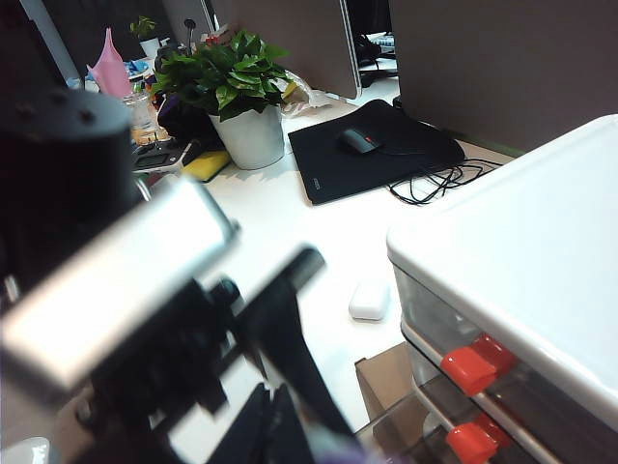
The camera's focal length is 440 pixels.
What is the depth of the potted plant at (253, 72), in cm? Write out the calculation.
True span ≈ 19.5 cm
Opposite edges: (212, 120), (276, 46)
Apparent span = sqrt((276 - 212)^2 + (120 - 46)^2) = 98 px
Depth = focal length * true span / apparent span = 440 * 19.5 / 98 = 87.6 cm
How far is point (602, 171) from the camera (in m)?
0.206
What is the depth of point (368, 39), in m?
1.402
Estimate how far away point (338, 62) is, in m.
1.175
